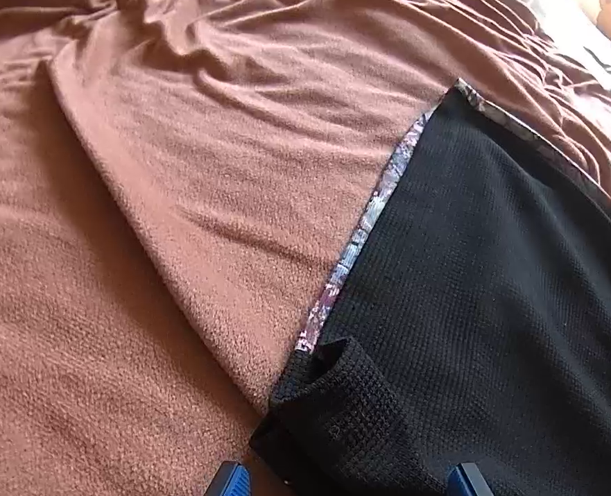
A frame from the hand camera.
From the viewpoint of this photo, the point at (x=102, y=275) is 0.159 meters away.
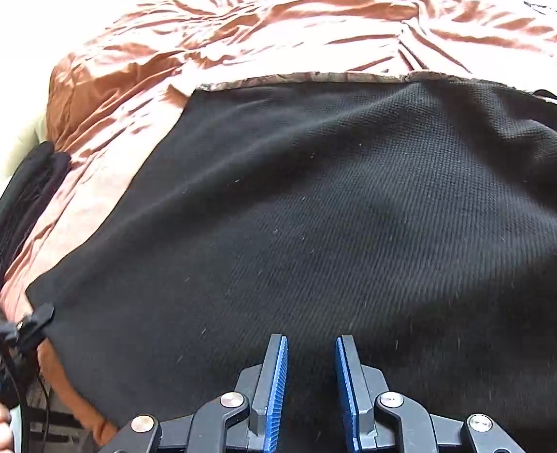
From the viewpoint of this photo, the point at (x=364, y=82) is 0.210 meters away.
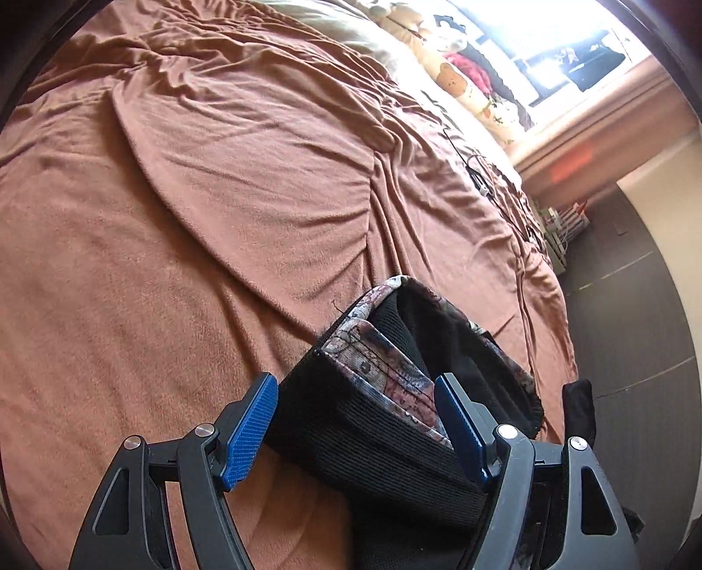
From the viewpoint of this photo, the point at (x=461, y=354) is 0.251 meters away.
